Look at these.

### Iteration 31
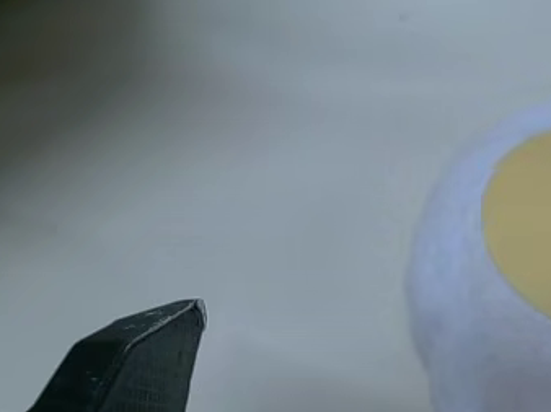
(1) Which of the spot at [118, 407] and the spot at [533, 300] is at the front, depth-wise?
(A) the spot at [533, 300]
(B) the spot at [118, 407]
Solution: (B)

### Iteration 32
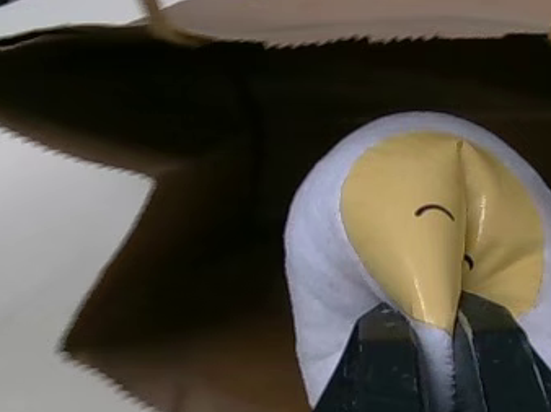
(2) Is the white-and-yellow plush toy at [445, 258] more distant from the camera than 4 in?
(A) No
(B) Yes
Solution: (A)
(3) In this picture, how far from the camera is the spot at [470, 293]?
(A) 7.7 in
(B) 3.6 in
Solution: (B)
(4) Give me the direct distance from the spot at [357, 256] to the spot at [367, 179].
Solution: 0.5 in.

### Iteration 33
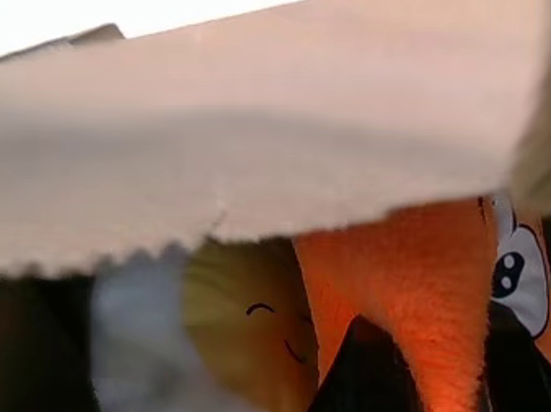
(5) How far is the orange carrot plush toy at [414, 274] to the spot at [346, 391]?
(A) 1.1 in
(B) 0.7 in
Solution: (B)
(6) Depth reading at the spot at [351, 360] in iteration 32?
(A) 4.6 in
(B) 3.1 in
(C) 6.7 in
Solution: (B)
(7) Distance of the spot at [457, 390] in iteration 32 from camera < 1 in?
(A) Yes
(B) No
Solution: (B)
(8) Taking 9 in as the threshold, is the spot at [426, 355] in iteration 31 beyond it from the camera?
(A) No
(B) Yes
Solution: (A)
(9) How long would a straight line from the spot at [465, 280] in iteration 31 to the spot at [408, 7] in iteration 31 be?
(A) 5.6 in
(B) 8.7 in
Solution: (A)
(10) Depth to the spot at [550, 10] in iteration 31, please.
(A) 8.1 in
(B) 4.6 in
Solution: (A)
